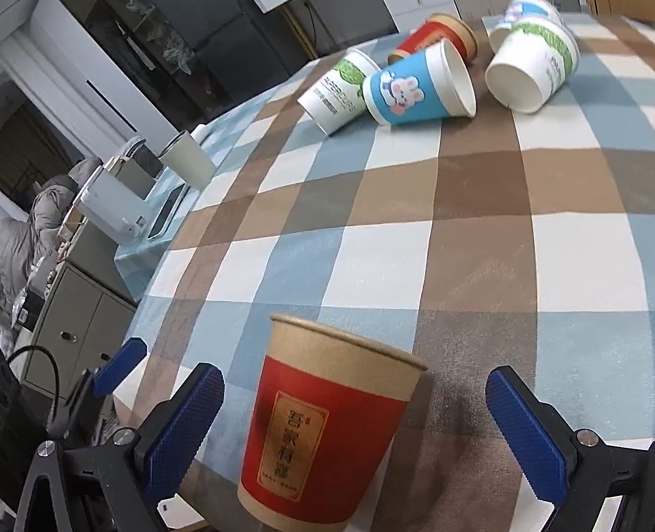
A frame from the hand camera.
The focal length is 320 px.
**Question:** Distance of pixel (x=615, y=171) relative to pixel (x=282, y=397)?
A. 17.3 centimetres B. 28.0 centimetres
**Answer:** B

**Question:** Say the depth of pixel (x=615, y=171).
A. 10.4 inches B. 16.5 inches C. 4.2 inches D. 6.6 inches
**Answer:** D

